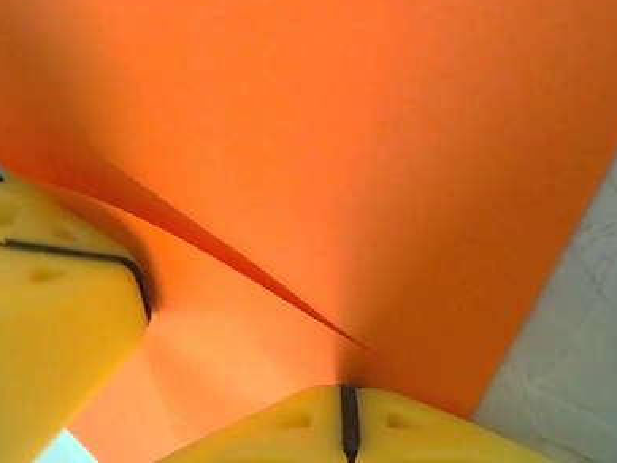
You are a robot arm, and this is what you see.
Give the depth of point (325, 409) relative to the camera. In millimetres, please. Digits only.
84
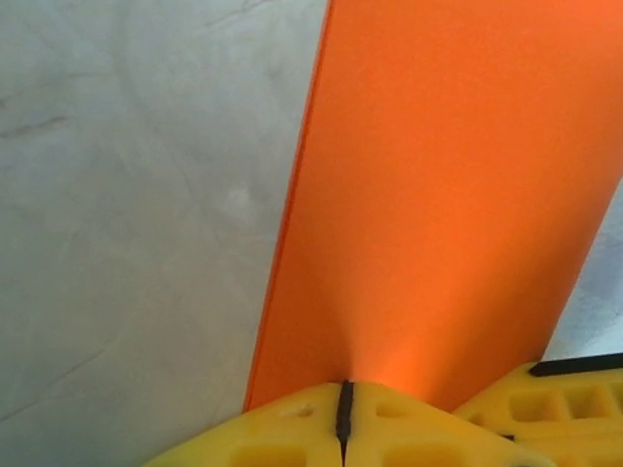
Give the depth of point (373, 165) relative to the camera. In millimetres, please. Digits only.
68
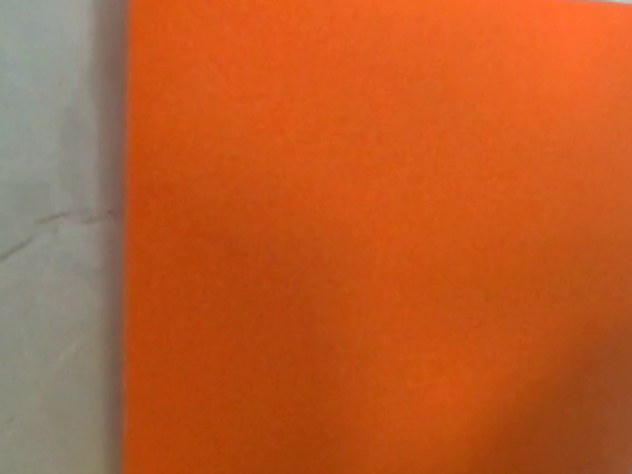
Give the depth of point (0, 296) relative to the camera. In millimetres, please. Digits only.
64
